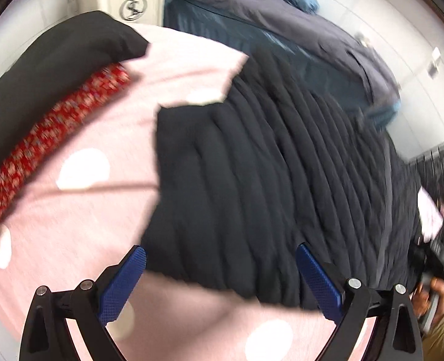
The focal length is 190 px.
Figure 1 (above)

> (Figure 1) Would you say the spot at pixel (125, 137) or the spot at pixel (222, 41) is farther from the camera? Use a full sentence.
Out of the spot at pixel (125, 137) and the spot at pixel (222, 41), the one further from the camera is the spot at pixel (222, 41).
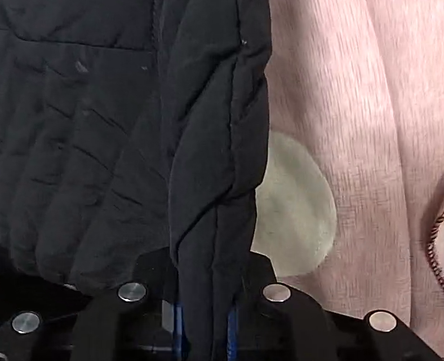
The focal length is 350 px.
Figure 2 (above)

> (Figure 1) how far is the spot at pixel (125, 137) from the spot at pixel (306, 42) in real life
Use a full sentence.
In the real scene, the spot at pixel (306, 42) and the spot at pixel (125, 137) are separated by 30.5 inches, point to point.
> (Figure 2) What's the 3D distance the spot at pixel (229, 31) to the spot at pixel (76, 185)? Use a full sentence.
As the crow flies, the spot at pixel (229, 31) to the spot at pixel (76, 185) is 4.1 inches.
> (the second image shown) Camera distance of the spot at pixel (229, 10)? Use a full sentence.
The camera is separated from the spot at pixel (229, 10) by 3.4 inches.
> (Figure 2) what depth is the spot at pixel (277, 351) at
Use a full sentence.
The camera is separated from the spot at pixel (277, 351) by 2.6 inches.
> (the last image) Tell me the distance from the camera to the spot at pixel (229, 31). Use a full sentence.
The depth at the spot at pixel (229, 31) is 3.4 inches.
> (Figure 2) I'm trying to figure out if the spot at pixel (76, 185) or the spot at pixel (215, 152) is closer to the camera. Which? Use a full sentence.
Comparing how far the spot at pixel (76, 185) and the spot at pixel (215, 152) are from the camera, the nearer is the spot at pixel (215, 152).
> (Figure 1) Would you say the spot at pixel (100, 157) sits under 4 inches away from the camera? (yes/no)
No
